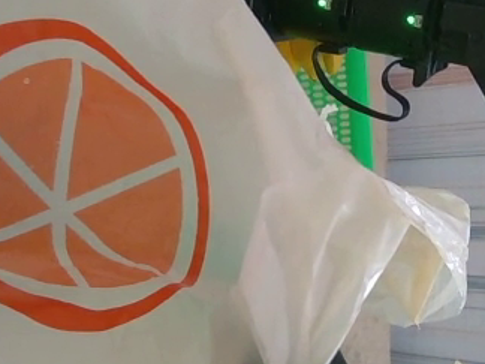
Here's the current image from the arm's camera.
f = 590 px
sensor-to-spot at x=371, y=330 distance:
0.760 m
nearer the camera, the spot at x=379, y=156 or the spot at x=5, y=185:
the spot at x=5, y=185
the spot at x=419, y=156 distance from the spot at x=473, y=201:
0.102 m
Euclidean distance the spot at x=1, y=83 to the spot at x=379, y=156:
0.645 m
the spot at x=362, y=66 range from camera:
0.533 m
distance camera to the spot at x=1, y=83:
0.236 m
